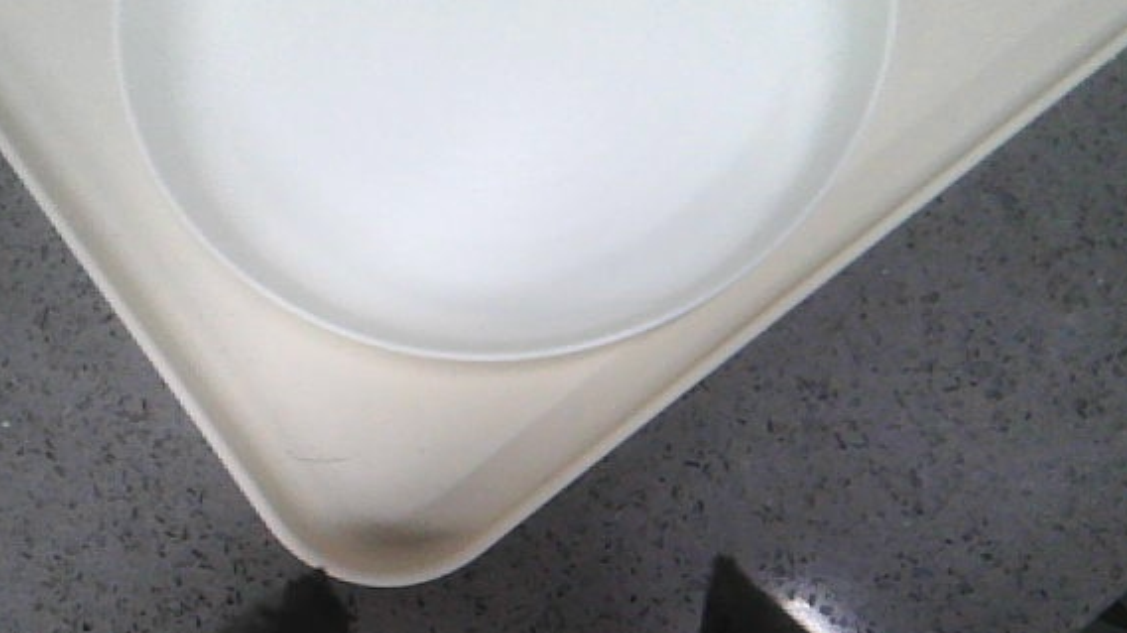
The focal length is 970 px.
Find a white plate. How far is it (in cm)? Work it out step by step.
Location: (451, 175)
Opposite edges: (159, 177), (830, 177)
Size in the image = 830 - 159 = 671 px
Real size ≈ 16.0 cm
Depth = focal length × real size / size in the image = 970 × 16.0 / 671 = 23.1 cm
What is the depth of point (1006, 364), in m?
0.23
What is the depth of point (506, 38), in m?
0.25
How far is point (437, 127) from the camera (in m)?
0.25
